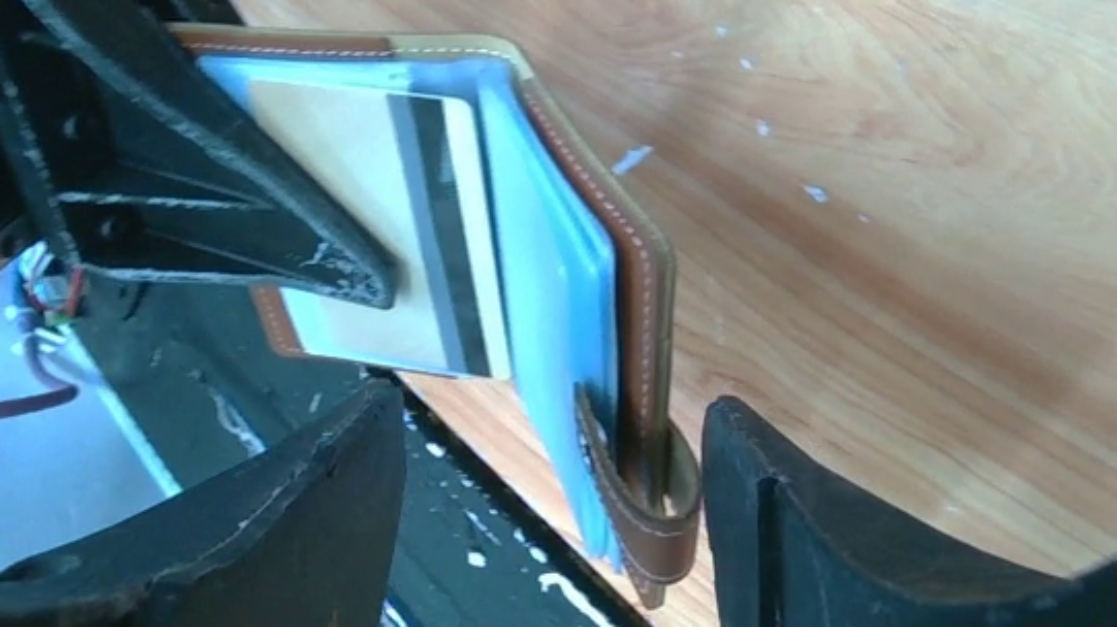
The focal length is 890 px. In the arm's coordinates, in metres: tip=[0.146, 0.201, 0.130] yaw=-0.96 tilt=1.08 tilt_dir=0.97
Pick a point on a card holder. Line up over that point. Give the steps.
Card holder: pixel (603, 423)
Spot straight below the gripper: (589, 401)
Gap right in the image ≈ 0.003 m
Gap up in the image ≈ -0.005 m
Image right, in the arm's axes = (cos(yaw), sin(yaw)) = (cos(-0.96), sin(-0.96)) = (0.574, -0.819)
Image up, in the arm's axes = (-sin(yaw), cos(yaw)) = (0.819, 0.574)
Move = gap right × image right + gap up × image up = 0.003 × (0.574, -0.819) + (-0.005) × (0.819, 0.574) = (-0.002, -0.005) m
Target = tip + move = (0.146, 0.201) + (-0.002, -0.005) = (0.144, 0.196) m
Distance to move = √((-0.002)² + (-0.005)²) = 0.005 m
Lined up before the move (within 0.02 m)? 0.005 < 0.02, so yes
